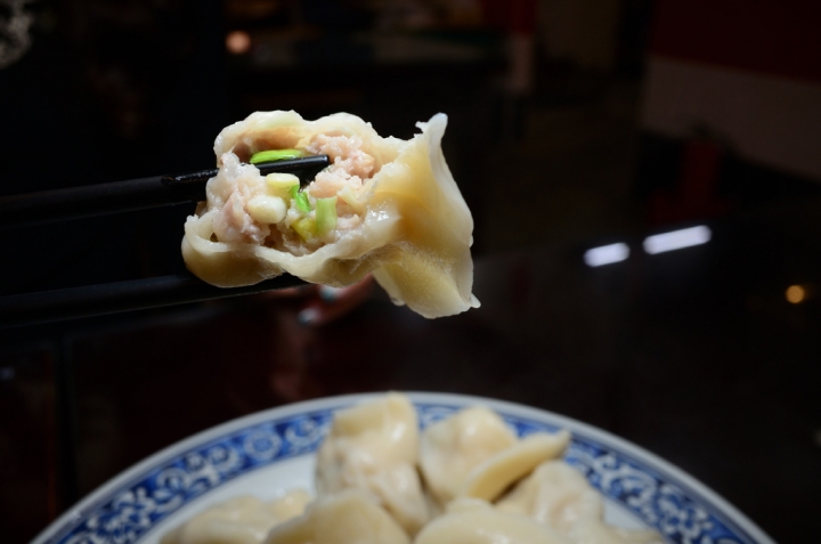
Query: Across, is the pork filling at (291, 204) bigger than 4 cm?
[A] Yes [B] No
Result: B
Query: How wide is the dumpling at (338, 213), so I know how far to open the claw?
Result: 2.9 cm.
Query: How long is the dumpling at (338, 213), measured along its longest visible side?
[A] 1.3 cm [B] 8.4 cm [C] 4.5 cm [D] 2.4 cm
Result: C
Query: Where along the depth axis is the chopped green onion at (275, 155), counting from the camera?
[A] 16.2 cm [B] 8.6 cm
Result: A
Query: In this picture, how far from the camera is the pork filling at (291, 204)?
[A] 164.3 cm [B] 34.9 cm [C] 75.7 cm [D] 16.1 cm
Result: D
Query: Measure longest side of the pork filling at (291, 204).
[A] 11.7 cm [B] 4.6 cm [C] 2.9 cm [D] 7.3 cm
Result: C
